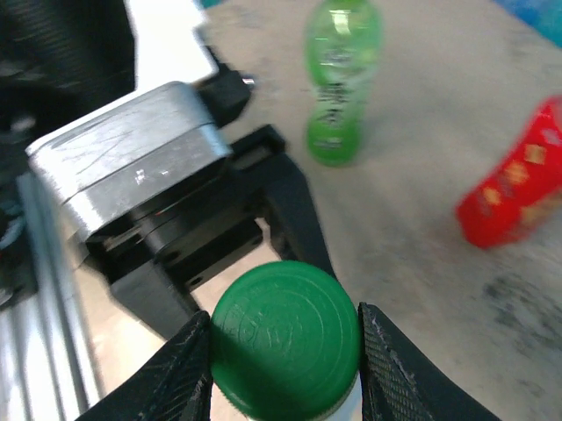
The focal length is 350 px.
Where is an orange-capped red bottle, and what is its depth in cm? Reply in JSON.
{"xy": [520, 195], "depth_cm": 27.6}
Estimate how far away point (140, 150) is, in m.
0.079
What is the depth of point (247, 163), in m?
0.155
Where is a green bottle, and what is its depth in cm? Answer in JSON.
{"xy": [344, 31], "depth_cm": 26.6}
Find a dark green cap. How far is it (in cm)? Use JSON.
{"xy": [285, 339], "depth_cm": 8.4}
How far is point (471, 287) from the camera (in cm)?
34.8
